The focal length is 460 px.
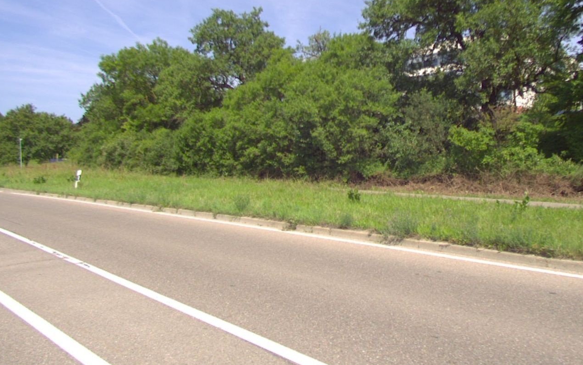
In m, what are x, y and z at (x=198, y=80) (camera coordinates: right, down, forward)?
(-6.04, -6.54, 30.51)

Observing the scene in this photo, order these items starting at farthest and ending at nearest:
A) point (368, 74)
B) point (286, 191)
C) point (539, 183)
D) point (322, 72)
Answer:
1. point (322, 72)
2. point (368, 74)
3. point (286, 191)
4. point (539, 183)

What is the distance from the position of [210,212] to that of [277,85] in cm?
1090

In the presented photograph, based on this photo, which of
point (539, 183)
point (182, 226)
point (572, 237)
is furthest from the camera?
point (539, 183)

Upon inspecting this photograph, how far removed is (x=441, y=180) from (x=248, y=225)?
334 inches

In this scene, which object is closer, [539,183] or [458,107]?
[539,183]

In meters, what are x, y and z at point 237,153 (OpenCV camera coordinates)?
(-2.79, -1.49, 24.66)

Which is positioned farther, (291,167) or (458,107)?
(291,167)

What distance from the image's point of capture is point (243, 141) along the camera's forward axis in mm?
22588

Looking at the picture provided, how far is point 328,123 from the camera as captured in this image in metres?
17.3

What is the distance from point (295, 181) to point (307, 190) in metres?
3.65

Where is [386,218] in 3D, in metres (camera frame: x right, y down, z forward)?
(1.88, 0.69, 8.90)

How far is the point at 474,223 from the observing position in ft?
22.4

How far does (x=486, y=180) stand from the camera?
14.2 meters

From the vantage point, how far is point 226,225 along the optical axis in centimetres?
1084

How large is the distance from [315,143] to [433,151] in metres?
4.69

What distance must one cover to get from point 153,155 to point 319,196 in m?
21.3

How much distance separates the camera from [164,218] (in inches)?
501

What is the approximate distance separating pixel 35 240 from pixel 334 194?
7.62 m

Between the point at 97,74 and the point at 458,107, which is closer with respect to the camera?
the point at 458,107

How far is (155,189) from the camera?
1865cm

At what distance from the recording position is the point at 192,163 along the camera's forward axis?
2656 centimetres

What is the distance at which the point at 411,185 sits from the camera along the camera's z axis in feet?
52.2
